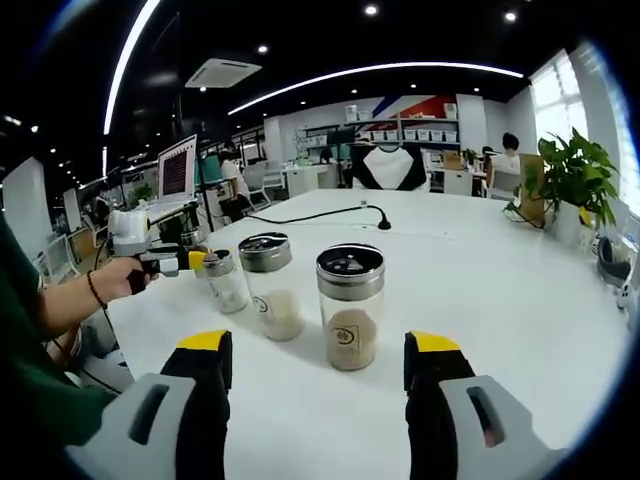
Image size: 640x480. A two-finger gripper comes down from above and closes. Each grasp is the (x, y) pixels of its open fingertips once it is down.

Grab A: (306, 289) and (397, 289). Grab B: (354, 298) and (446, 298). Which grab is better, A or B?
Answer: A

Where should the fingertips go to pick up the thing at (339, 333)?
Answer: [[306, 289], [396, 286]]

